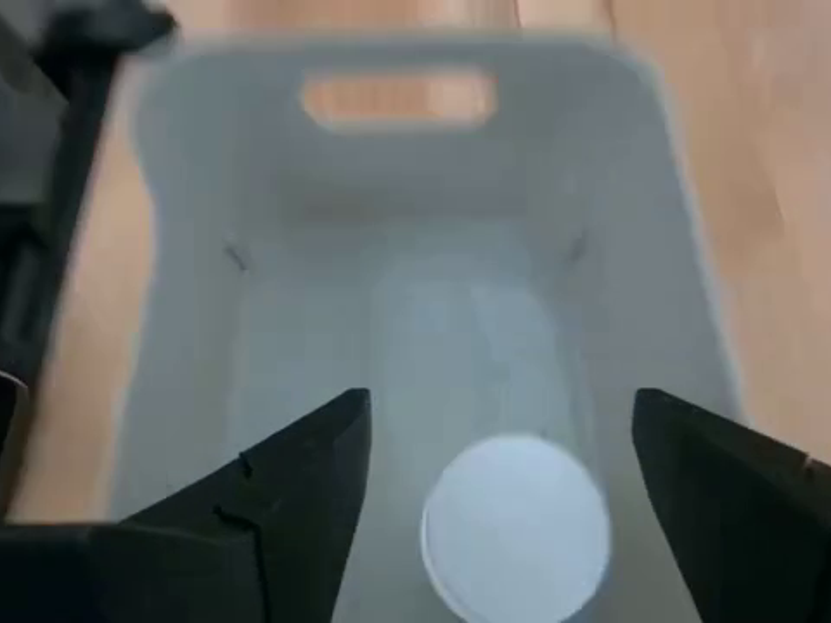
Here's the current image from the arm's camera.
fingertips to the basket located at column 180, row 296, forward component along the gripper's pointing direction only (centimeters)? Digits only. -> 6.2
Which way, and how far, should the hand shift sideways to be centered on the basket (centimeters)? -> 9.0 to the left
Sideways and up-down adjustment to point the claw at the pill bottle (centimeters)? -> 0.2 to the right and 1.8 down
